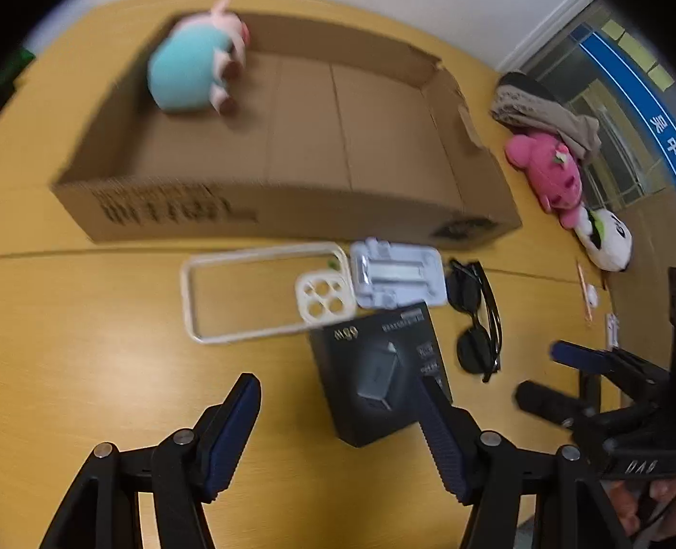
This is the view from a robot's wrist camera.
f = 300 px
Q1. Find the distance between the small tray-like stand near (397,280) and the camera. Give it in m.
A1. About 0.287 meters.

Q2. How distant is the cardboard box near (287,161) from the charger box near (378,376)? Give it in m.
A2. 0.237 meters

Q3. What's the z-distance of the point at (533,147) from the camera? Give it in m.
A3. That's 0.441 meters.

Q4. closer to camera: the cardboard box near (287,161) or the charger box near (378,376)?
A4. The charger box, it seems.

Q5. Using depth, how far is the point at (328,180) from the point at (110,429)? Give it in m.
A5. Roughly 0.329 meters in a straight line.

